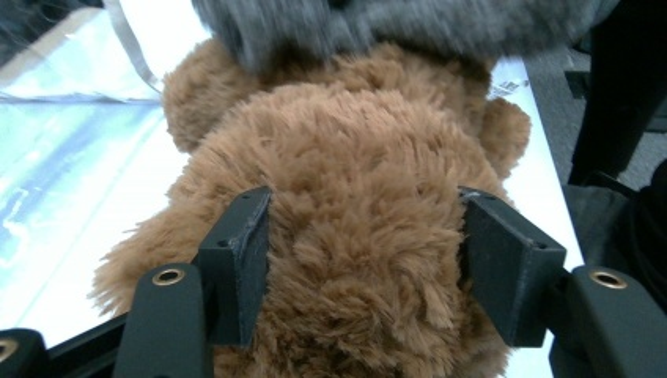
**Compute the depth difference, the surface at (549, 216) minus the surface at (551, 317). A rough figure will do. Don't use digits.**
Fourteen centimetres

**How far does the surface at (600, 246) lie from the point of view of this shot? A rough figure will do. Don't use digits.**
Twenty-nine centimetres

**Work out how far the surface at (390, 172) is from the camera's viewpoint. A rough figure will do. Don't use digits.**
Eight centimetres

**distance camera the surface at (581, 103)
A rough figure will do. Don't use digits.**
One hundred nineteen centimetres

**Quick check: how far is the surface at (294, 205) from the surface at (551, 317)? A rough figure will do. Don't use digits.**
Six centimetres

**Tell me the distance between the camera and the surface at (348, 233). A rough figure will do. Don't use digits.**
Eight centimetres

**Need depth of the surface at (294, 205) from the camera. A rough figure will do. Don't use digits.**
Eight centimetres

